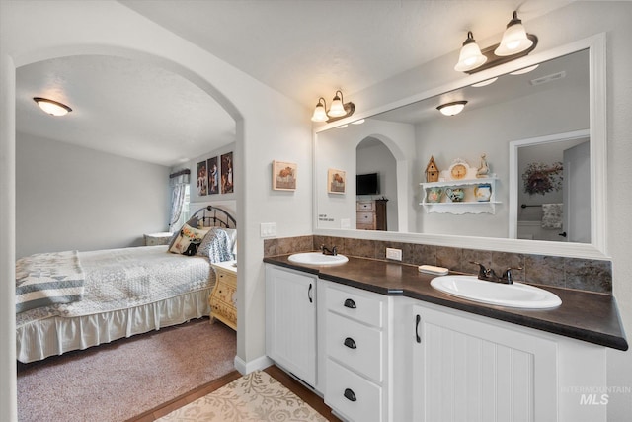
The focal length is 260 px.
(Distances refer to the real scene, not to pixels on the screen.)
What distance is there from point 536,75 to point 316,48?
1.26m

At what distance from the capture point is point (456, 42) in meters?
1.52

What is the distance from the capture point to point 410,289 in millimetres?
1243

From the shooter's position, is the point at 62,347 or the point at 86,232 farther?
the point at 86,232

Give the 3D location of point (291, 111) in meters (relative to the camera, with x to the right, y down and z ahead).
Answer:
(-0.22, -0.90, 2.31)

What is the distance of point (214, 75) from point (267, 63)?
38 cm

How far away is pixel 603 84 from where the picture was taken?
1138 mm

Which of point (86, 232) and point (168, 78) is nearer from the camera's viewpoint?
point (168, 78)

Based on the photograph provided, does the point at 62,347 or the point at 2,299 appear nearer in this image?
the point at 2,299

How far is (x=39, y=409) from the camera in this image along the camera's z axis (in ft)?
5.44

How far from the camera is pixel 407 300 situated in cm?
125

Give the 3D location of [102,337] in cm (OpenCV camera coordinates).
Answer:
(-200, 118, 239)

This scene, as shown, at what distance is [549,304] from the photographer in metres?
0.97

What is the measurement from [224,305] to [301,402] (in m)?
1.33

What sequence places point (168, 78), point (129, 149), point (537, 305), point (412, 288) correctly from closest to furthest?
point (537, 305)
point (412, 288)
point (168, 78)
point (129, 149)

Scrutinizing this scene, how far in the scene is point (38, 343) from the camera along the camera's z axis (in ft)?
6.84

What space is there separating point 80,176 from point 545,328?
6.94 meters

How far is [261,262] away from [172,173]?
16.6 ft

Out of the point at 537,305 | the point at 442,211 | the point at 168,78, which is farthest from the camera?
the point at 168,78

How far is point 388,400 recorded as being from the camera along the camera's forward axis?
50.1 inches

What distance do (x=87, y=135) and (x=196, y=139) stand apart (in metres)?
2.06

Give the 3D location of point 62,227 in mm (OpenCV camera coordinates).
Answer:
(-4804, 318, 4848)

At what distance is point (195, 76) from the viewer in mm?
1733
